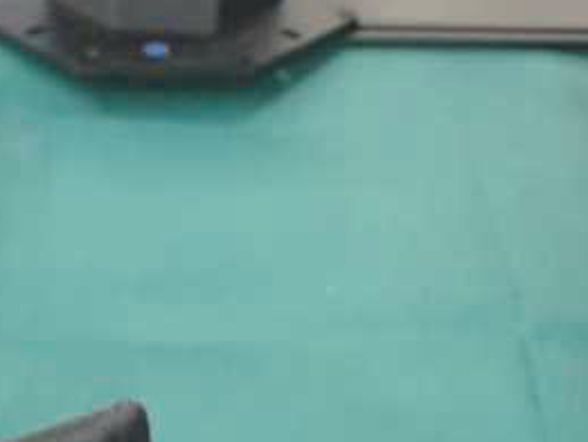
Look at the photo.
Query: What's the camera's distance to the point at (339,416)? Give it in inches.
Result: 20.5 in
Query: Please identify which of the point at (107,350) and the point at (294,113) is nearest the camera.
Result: The point at (107,350)
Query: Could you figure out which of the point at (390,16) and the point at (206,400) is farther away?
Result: The point at (390,16)
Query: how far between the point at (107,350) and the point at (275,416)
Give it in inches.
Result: 2.7 in
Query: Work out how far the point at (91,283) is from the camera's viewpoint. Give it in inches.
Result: 22.6 in
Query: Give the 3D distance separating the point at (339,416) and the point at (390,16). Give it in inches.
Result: 11.5 in
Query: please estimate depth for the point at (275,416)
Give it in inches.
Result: 20.5 in
